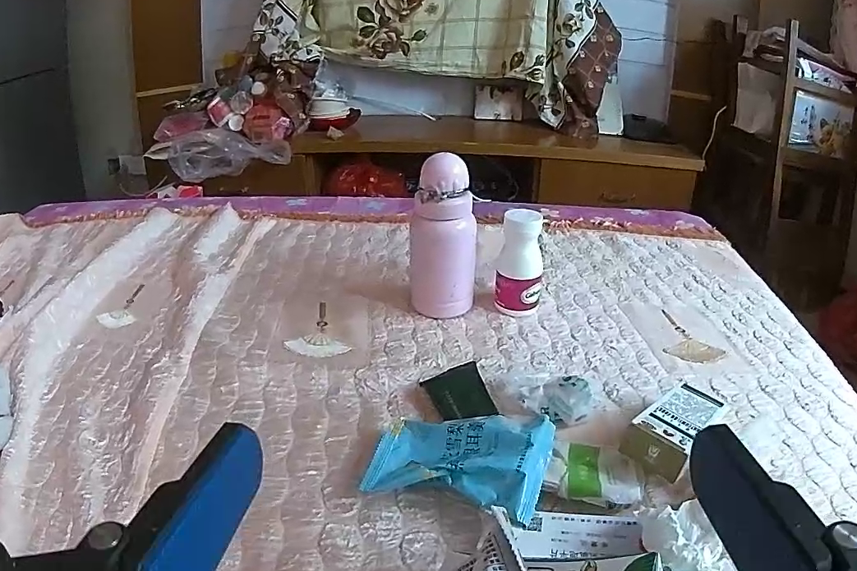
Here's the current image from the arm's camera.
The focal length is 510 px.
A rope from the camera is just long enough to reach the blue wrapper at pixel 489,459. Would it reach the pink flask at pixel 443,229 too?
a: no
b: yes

a

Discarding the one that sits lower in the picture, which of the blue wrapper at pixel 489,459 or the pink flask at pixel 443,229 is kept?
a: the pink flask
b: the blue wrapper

a

